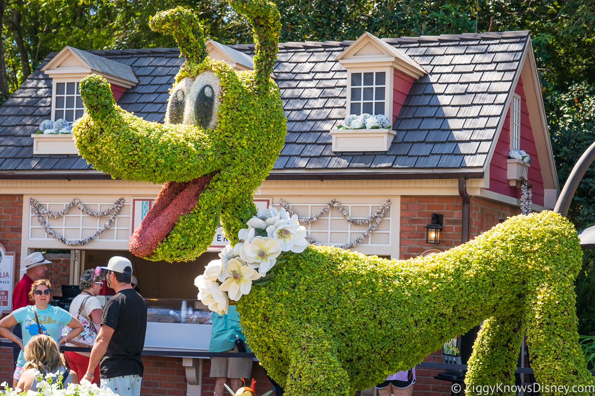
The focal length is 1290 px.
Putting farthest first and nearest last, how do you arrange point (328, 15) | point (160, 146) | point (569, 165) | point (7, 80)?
point (7, 80)
point (328, 15)
point (569, 165)
point (160, 146)

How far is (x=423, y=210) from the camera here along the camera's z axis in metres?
17.0

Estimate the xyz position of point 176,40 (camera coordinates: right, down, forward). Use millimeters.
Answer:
(-798, -1036, 8523)

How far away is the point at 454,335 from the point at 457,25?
69.8 feet

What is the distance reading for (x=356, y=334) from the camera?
7.80m

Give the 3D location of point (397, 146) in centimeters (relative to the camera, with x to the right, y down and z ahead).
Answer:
(138, -71, 1794)

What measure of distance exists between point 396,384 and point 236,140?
7.69 m

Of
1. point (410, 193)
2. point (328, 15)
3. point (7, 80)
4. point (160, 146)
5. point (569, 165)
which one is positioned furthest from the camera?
point (7, 80)

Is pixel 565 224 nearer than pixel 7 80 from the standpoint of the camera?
Yes

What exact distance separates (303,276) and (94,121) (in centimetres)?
161

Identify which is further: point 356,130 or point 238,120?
point 356,130

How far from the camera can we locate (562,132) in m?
24.3

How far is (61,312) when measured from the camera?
1348 centimetres

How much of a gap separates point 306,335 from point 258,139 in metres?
1.29

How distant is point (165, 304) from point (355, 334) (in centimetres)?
1058

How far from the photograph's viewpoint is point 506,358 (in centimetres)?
883

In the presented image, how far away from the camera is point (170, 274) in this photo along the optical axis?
27.3 m

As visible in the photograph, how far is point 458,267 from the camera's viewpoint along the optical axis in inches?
319

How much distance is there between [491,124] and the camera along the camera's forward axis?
1733 centimetres

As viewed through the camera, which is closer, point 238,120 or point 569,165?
point 238,120

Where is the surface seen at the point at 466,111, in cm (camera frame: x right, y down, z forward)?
(235, -121, 1805)

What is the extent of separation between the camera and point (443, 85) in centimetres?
1928

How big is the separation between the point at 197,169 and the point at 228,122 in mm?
430
